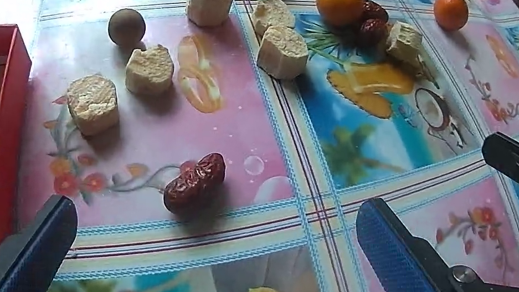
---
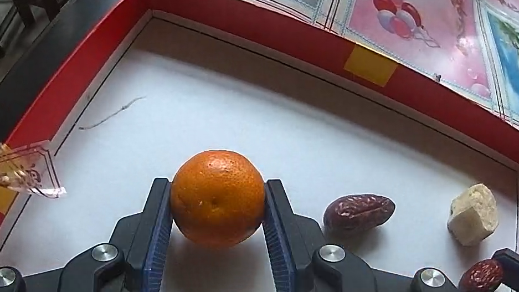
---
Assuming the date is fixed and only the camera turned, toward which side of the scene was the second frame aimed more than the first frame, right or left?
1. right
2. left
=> 2.
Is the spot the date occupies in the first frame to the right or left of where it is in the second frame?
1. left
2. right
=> 1.
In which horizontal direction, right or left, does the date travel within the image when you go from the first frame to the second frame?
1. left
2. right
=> 2.
